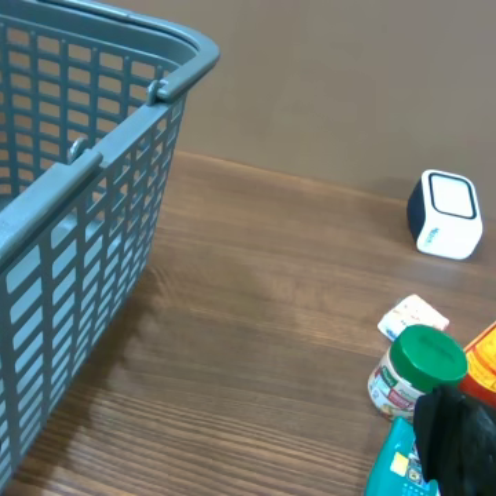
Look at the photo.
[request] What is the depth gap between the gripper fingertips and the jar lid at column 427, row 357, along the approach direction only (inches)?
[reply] About 10.2 in.
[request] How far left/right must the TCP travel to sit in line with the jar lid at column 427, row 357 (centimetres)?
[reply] Right 20.1 cm.
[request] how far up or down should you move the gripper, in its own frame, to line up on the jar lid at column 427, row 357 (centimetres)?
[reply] Down 20.3 cm.
